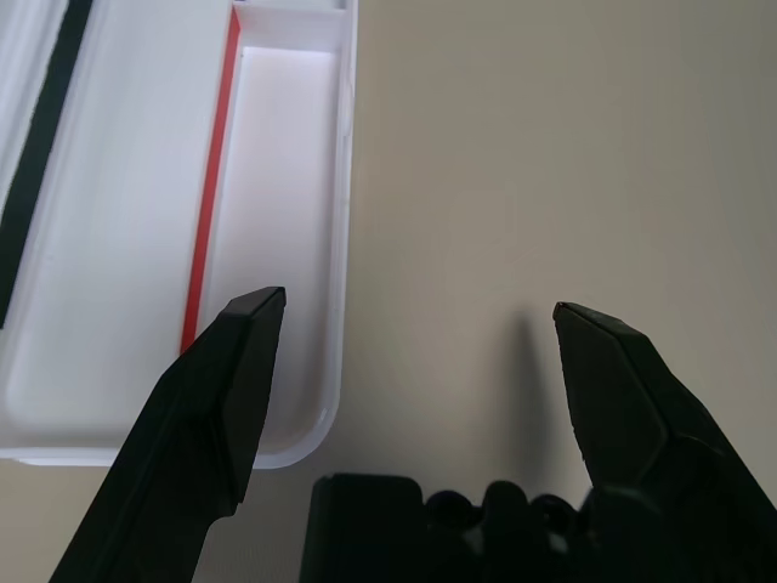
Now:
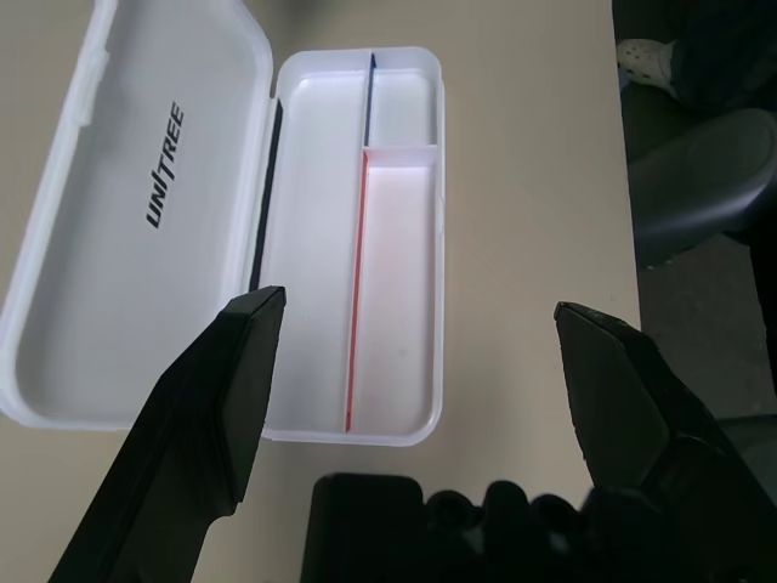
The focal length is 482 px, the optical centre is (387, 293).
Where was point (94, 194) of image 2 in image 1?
out of view
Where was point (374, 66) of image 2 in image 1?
out of view
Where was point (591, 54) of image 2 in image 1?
out of view
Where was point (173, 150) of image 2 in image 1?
out of view
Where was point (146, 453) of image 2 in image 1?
on the gripper
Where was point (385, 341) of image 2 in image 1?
[421, 398]
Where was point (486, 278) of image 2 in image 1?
hidden
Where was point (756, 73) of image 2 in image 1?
out of view
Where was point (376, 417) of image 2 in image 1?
hidden
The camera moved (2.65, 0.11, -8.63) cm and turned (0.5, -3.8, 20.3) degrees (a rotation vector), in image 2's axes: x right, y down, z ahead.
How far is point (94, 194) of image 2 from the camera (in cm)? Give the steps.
In image 1: out of view, so can't triangulate
Depth by eye ≈ 15.3 cm
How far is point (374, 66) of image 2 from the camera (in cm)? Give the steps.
In image 1: out of view, so can't triangulate
Depth by eye ≈ 25.4 cm
